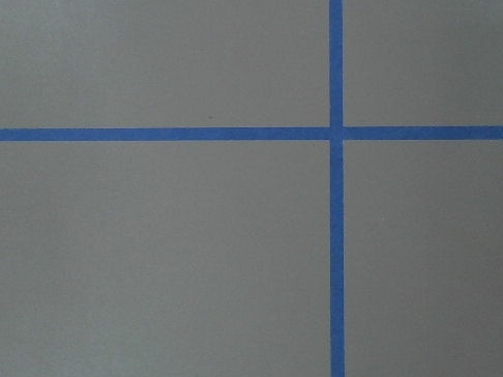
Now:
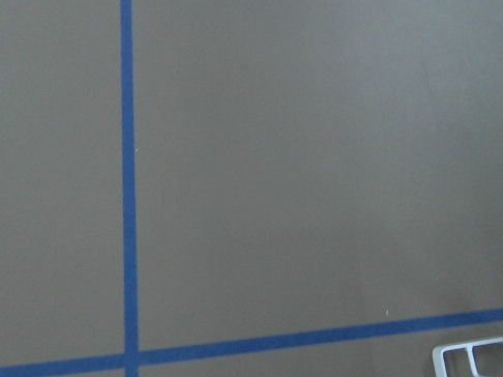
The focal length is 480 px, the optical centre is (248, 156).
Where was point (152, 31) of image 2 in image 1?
out of view
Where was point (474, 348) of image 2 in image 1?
out of view
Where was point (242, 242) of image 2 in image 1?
[458, 27]
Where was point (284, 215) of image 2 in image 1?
out of view
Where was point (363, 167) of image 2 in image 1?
out of view
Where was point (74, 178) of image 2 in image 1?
out of view
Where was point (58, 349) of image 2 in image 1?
[268, 117]
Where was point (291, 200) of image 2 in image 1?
out of view
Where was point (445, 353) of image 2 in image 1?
out of view
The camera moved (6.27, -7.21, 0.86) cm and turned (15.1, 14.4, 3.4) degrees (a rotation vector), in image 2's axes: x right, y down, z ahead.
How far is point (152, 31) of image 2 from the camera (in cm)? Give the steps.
Same point in image 1: out of view, so can't triangulate
Estimated depth ~ 44.3 cm
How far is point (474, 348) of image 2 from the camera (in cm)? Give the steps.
Same point in image 1: out of view, so can't triangulate
Estimated depth ~ 38.8 cm
